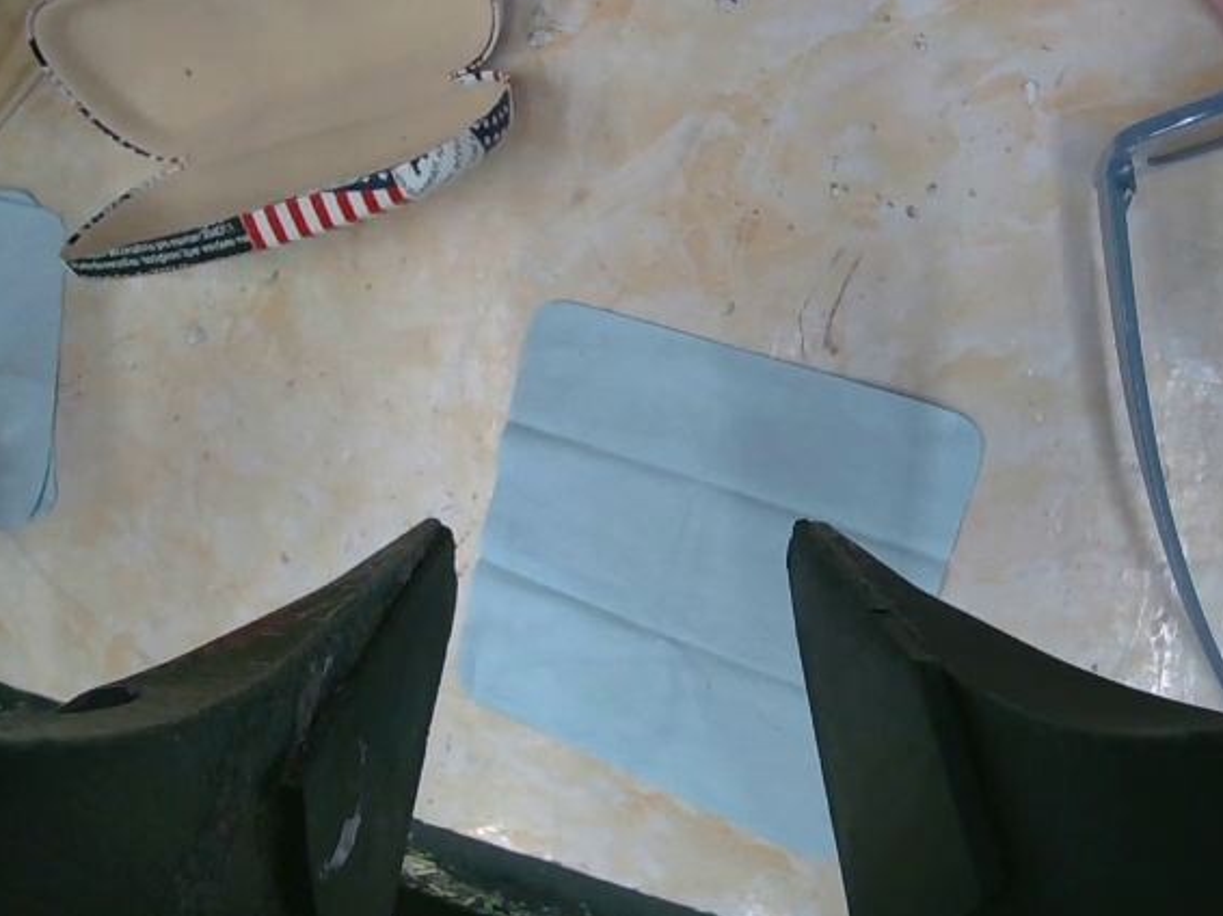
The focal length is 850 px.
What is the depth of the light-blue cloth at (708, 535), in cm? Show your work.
Actual span: about 13.7 cm
Edges: (630, 772), (768, 358)
Span in pixels = sqrt((768 - 630)^2 + (772 - 358)^2) = 436 px
Distance from the camera = focal length * actual span / span in pixels = 850 * 13.7 / 436 = 26.7 cm
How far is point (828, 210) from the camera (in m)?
0.228
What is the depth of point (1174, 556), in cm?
20.7
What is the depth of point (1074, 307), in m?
0.209
